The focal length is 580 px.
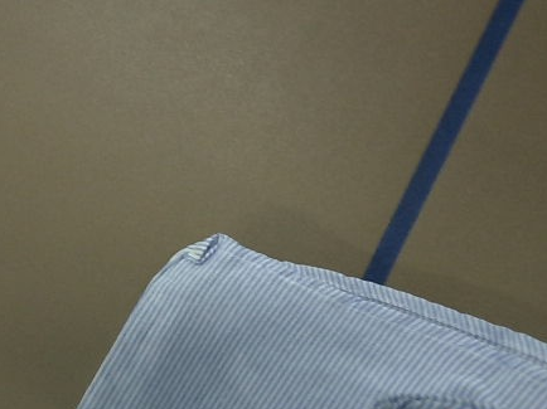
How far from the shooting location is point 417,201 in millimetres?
255

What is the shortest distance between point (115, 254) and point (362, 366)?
0.14 m

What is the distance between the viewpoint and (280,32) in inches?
11.27

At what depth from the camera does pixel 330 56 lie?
0.28 m

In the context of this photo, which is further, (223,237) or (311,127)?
(311,127)

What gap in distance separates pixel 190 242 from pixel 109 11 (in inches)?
5.43

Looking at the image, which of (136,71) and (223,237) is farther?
(136,71)

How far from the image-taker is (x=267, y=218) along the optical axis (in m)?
0.27

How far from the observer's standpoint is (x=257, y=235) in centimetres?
27.1

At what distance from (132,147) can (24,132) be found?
68 mm

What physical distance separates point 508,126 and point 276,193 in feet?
0.34

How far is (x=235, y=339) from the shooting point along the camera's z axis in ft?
0.78

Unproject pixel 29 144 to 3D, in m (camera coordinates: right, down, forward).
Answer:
(-0.132, -0.033, 0.316)

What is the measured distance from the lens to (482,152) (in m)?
0.25

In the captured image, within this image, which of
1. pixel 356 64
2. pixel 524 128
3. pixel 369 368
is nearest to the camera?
pixel 369 368

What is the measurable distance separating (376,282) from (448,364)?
4.9cm

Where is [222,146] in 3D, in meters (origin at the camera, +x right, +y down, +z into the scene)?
(-0.025, -0.028, 0.285)

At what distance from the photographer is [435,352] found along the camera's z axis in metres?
0.22

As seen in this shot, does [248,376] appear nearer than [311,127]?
Yes

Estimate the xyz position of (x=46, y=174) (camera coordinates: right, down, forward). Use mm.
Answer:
(-121, -16, 309)

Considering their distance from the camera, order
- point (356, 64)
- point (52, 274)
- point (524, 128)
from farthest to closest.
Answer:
1. point (52, 274)
2. point (356, 64)
3. point (524, 128)

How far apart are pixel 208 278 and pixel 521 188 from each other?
13.6 cm

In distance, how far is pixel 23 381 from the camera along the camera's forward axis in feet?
0.95
